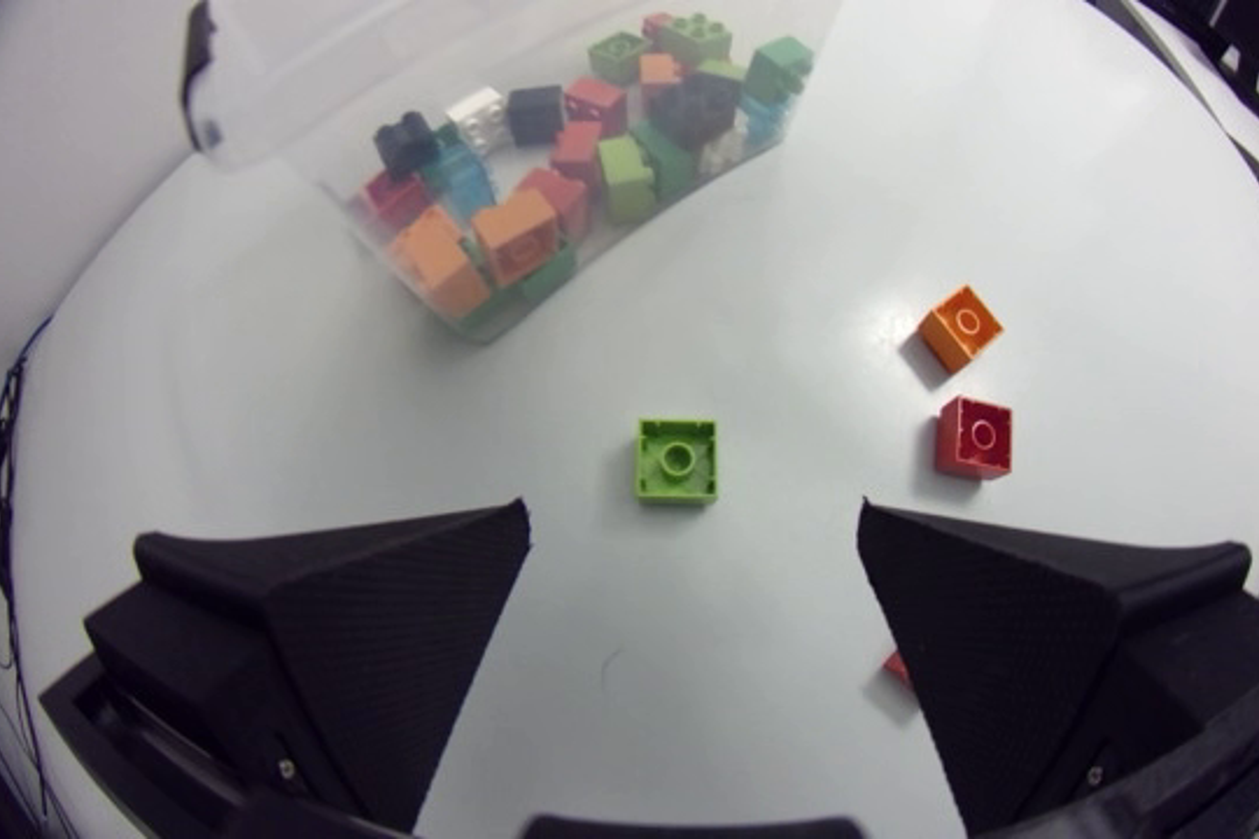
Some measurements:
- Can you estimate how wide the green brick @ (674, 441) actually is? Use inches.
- about 1.3 inches
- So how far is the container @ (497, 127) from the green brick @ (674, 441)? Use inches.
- about 5.5 inches
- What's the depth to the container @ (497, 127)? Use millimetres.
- about 140 millimetres
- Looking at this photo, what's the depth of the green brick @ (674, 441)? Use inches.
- about 8.6 inches
